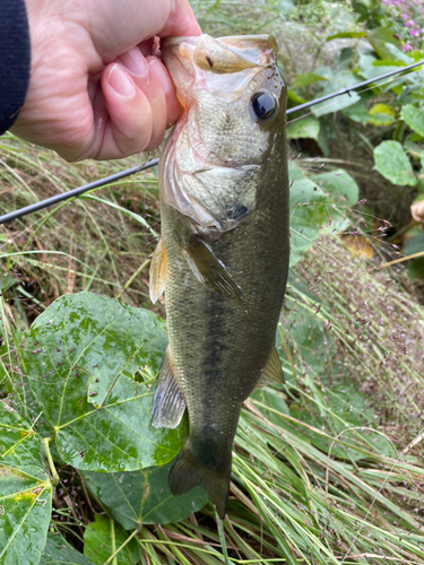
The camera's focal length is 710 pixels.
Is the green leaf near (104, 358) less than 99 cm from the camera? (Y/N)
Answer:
Y
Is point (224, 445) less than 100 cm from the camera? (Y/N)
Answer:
Y
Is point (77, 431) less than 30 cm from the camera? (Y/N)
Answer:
N
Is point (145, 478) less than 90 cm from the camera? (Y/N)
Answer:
Y
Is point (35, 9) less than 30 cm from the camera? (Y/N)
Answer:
N
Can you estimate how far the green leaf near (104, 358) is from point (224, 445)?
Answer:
It comes to 9.9 cm.
